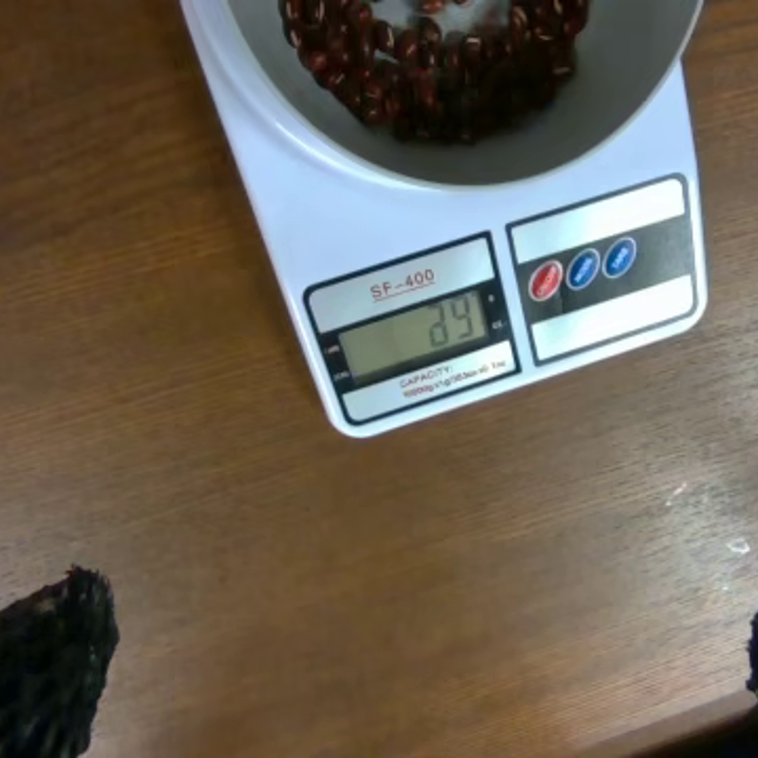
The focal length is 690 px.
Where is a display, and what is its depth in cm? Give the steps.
Pixel: (424, 333)
Endpoints: (346, 356), (483, 313)
Apparent span = sqrt((483 - 346)^2 + (356 - 313)^2) = 144 px
Actual span: about 5.1 cm
Depth = focal length * actual span / apparent span = 690 * 5.1 / 144 = 24.4 cm
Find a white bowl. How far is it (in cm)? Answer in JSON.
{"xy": [628, 45], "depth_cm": 18.4}
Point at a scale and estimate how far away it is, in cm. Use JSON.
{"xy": [466, 291], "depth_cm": 24.4}
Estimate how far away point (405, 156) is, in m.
0.188
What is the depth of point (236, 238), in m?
0.244
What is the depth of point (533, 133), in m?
0.197
